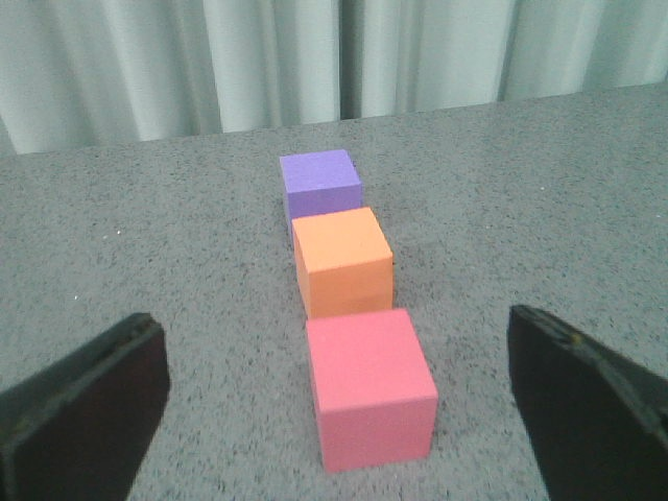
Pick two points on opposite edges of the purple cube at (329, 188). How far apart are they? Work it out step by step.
Physical span: about 6.3 cm
Edges: (283, 196), (361, 184)
Span in pixels = sqrt((361 - 283)^2 + (196 - 184)^2) = 79 px
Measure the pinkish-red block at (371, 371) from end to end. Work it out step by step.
Physical span: about 8.1 cm
Edges: (364, 313), (384, 462)
Span in pixels = sqrt((384 - 364)^2 + (462 - 313)^2) = 150 px
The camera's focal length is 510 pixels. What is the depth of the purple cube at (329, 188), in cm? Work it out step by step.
Depth = focal length * physical span / span in pixels = 510 * 6.3 / 79 = 40.7 cm
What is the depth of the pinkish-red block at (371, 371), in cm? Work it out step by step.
Depth = focal length * physical span / span in pixels = 510 * 8.1 / 150 = 27.5 cm
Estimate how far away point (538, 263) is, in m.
0.42
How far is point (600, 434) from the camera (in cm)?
7.7
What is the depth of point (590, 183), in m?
0.51
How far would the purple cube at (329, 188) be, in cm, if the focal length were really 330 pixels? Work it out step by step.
Depth = focal length * physical span / span in pixels = 330 * 6.3 / 79 = 26.3 cm
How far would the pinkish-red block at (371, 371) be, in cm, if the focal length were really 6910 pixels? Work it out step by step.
Depth = focal length * physical span / span in pixels = 6910 * 8.1 / 150 = 373.1 cm
